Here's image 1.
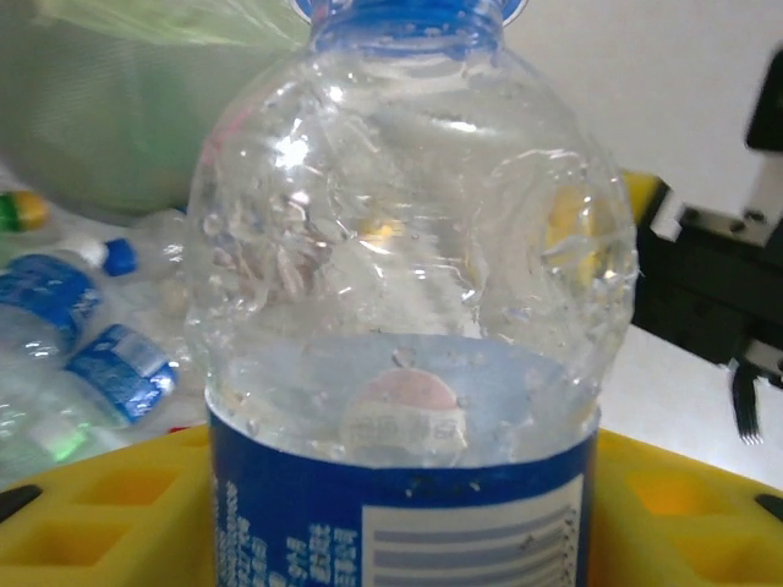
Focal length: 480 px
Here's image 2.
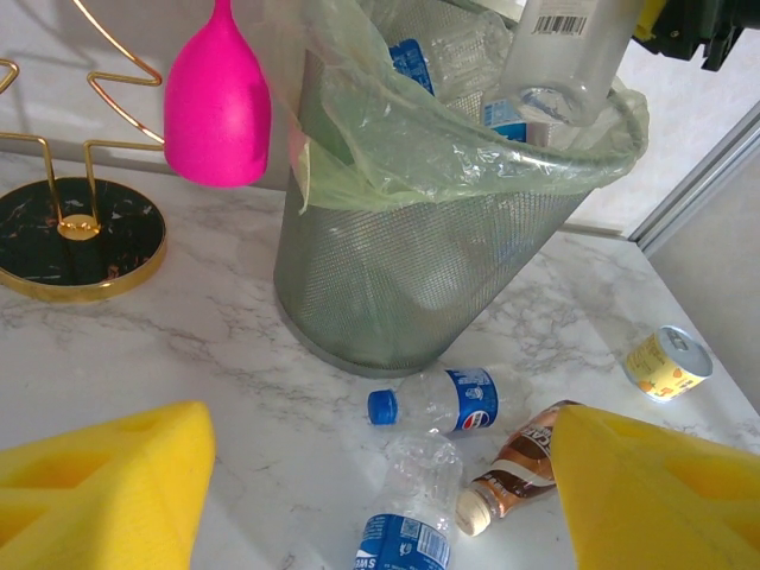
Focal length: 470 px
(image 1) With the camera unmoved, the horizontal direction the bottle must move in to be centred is right.
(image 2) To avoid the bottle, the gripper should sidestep left.
